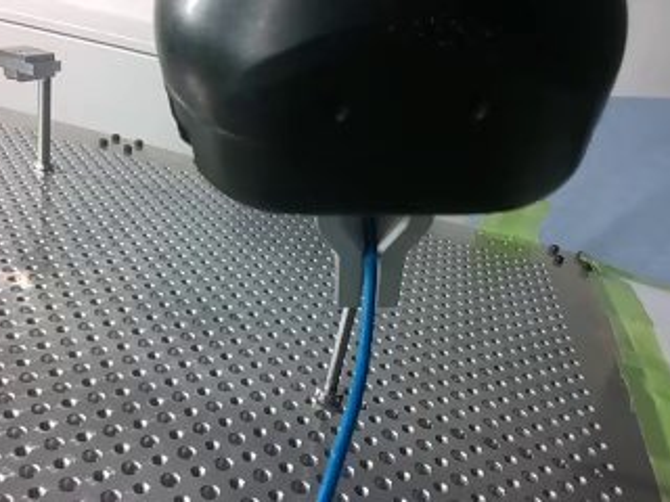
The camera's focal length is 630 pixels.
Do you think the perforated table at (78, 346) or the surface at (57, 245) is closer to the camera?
The perforated table at (78, 346).
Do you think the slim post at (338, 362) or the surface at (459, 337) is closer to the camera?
The slim post at (338, 362).
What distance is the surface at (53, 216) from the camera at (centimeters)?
53.9 centimeters.
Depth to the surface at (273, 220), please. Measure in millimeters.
635 millimeters.
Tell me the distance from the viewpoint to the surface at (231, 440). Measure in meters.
0.339 meters.
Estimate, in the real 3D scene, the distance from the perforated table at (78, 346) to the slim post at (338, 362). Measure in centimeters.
15.8 centimeters.
